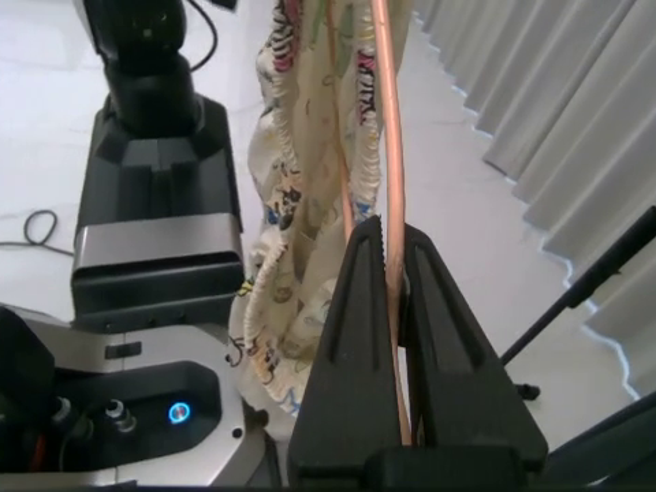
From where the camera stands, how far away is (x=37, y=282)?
120.2 centimetres

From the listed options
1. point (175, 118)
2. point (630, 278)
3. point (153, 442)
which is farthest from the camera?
point (630, 278)

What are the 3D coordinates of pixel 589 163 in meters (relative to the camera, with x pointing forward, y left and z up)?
(1.569, -0.966, 0.306)

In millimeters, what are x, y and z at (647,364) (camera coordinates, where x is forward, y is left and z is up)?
(1356, -1031, -383)

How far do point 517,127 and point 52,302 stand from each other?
186.8 centimetres

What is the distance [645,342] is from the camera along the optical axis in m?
1.38

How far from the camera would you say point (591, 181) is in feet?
5.18

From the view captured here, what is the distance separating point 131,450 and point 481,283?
1430 millimetres

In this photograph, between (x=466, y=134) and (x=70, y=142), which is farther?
(x=466, y=134)

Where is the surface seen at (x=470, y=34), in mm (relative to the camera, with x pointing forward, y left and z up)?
(2394, -793, 1172)

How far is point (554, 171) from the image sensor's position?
174.4 cm

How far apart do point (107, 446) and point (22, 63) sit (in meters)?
2.04

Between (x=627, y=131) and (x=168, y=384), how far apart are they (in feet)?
5.37

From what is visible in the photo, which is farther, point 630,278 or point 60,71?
point 60,71

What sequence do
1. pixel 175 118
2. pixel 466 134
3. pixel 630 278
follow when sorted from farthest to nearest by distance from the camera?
pixel 466 134
pixel 630 278
pixel 175 118

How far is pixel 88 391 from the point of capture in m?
0.34

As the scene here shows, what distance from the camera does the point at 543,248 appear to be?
1.75 meters

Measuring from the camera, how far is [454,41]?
8.361 feet

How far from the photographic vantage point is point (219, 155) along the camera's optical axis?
0.51 metres

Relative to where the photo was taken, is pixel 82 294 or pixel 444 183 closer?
pixel 82 294

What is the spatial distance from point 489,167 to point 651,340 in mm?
1022

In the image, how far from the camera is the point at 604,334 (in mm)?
1494

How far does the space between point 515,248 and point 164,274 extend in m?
1.60
